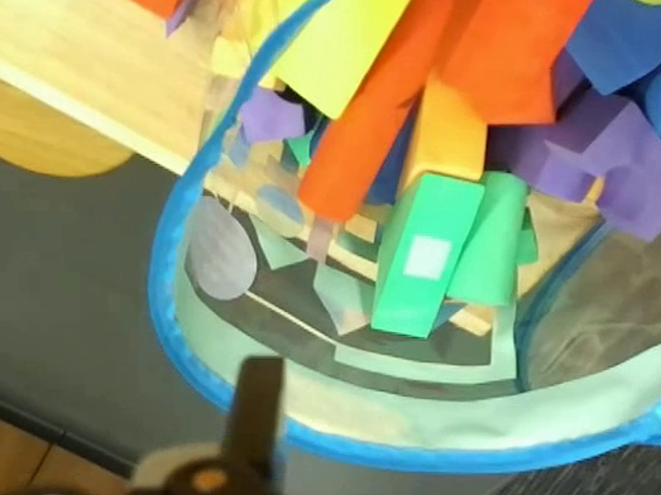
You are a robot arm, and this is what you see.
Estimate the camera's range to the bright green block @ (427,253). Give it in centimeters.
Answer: The bright green block @ (427,253) sits about 53.7 centimetres away.
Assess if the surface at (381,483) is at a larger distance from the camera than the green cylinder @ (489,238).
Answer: yes
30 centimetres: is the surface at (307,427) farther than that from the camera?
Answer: yes
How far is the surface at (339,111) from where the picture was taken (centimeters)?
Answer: Maybe 51.9 centimetres.
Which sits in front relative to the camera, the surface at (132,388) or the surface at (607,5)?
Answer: The surface at (607,5), I think.
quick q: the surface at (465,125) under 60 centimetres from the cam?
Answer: yes
